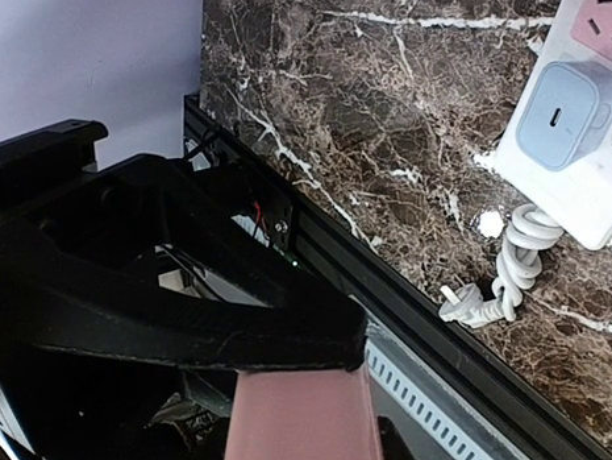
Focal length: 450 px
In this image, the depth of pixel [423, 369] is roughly 0.363 m.
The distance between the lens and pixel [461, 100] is 0.271 m.
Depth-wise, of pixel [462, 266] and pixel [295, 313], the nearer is pixel [295, 313].
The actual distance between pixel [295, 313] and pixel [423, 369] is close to 0.315 m.
